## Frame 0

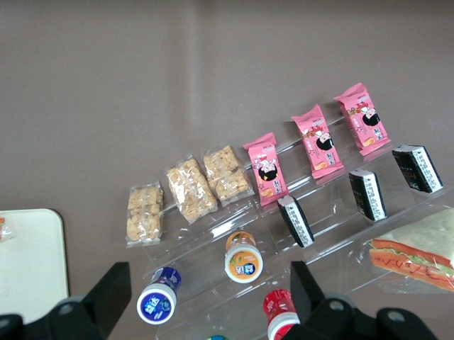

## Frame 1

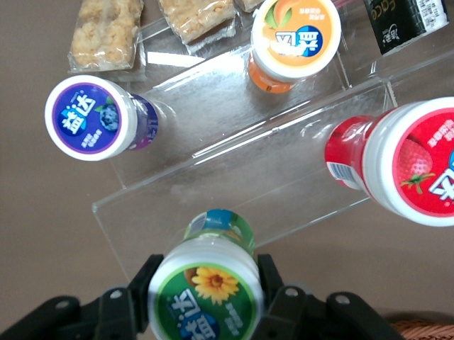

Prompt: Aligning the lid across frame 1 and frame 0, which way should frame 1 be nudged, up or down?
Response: down

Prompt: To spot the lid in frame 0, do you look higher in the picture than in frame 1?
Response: no

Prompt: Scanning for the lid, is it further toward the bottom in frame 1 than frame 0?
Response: no

